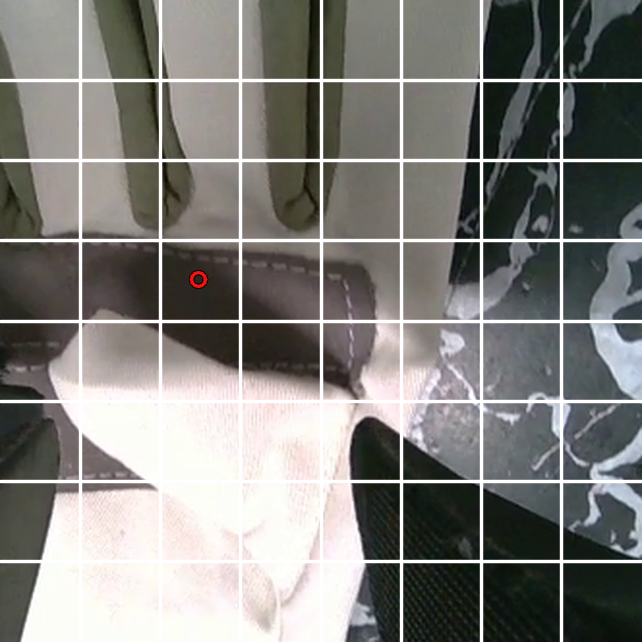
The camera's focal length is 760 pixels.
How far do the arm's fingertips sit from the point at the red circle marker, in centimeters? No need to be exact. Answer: around 4 cm
